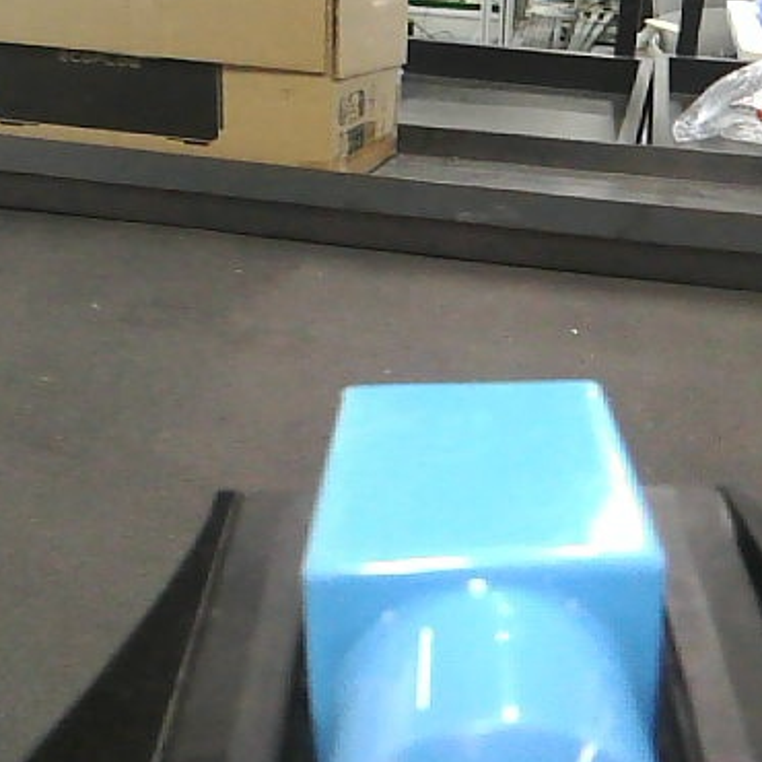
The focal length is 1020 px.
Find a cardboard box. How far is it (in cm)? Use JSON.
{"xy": [213, 33], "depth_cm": 92.4}
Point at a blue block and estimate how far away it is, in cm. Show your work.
Location: (482, 573)
Edge pixels: (305, 603), (661, 597)
Size in pixels = sqrt((661 - 305)**2 + (603 - 597)**2) = 356 px
Actual size ~ 3.0 cm
Depth = focal length * actual size / size in pixels = 1020 * 3.0 / 356 = 8.6 cm
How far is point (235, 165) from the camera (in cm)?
94.2
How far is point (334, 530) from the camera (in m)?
0.090
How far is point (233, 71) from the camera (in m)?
0.936
